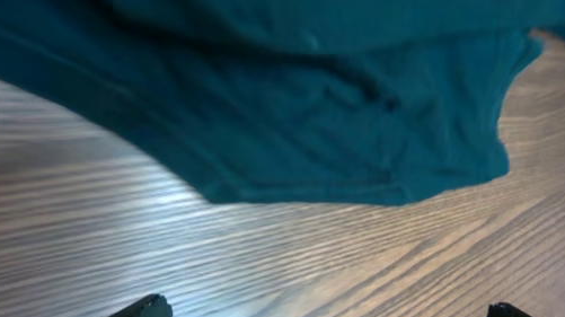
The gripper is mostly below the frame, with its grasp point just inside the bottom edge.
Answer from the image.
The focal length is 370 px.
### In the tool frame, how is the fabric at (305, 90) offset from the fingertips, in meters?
left 0.013 m, up 0.032 m, forward 0.124 m

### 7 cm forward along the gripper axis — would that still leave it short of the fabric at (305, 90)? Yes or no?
yes

